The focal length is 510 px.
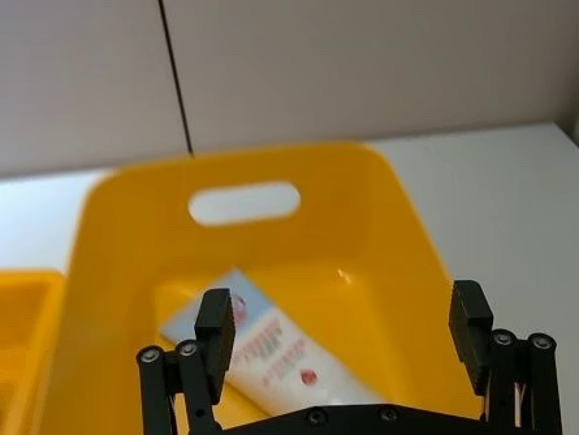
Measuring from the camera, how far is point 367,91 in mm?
513

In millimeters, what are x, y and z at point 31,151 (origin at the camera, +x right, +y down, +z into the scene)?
(-249, -63, 514)

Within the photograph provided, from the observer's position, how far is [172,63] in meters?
0.47

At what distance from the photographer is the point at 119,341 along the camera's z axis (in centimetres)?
32.8

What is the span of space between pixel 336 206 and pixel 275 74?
175mm

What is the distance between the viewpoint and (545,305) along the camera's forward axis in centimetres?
38.4

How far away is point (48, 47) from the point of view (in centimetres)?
44.8

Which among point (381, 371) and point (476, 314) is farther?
point (381, 371)

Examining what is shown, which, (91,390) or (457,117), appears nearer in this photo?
(91,390)

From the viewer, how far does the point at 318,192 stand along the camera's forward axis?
367mm

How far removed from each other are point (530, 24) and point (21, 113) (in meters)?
0.48

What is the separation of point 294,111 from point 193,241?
0.20 metres

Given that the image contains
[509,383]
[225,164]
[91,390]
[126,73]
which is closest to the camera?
[509,383]

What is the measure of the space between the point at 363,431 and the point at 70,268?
0.22 metres

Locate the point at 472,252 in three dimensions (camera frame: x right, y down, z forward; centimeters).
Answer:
(15.7, 3.0, 42.8)

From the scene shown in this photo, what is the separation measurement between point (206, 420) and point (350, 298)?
27.3 cm

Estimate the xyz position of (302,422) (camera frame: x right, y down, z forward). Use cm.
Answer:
(0.3, 4.7, 11.5)

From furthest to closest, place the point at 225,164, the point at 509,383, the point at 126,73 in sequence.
the point at 126,73 > the point at 225,164 > the point at 509,383

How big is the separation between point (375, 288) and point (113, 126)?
0.30m

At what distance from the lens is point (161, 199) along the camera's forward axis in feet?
1.13

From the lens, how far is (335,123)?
0.54 m

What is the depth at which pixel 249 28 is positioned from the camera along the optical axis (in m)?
0.45

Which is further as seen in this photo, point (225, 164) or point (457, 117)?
point (457, 117)
